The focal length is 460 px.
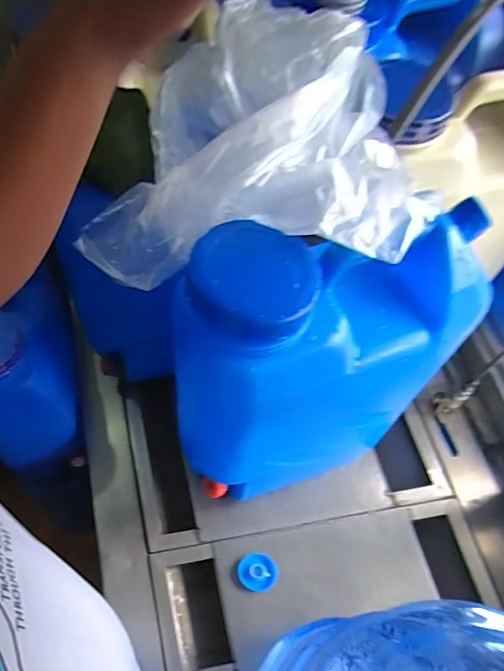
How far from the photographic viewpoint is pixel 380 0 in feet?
2.443

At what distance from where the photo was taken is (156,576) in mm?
635

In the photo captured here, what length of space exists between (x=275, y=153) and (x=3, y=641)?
441 millimetres

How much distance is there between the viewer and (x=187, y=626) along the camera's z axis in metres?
0.615

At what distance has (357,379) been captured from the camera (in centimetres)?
51.5

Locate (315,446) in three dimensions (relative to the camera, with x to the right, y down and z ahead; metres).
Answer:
(0.080, 0.156, 0.603)

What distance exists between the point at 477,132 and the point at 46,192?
1.823 feet

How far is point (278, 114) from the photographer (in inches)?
18.65

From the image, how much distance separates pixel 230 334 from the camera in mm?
418

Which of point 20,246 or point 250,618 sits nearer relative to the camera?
point 20,246

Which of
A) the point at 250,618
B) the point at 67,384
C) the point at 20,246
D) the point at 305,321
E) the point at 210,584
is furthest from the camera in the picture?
the point at 67,384

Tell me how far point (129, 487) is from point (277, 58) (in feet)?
1.939

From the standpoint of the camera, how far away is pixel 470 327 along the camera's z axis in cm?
53.9

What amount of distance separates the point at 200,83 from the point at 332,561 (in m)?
0.638

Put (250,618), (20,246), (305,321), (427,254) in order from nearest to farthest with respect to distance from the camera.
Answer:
(20,246) → (305,321) → (427,254) → (250,618)

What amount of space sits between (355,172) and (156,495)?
54.6 centimetres

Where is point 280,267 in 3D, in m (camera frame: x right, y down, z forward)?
(0.019, -0.048, 0.447)

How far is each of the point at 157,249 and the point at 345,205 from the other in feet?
0.546

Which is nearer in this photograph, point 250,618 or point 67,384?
point 250,618

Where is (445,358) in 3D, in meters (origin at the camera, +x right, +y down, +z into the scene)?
(0.210, 0.041, 0.562)

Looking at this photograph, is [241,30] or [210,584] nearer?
[241,30]

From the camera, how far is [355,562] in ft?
2.248

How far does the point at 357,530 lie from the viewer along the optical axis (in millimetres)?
713
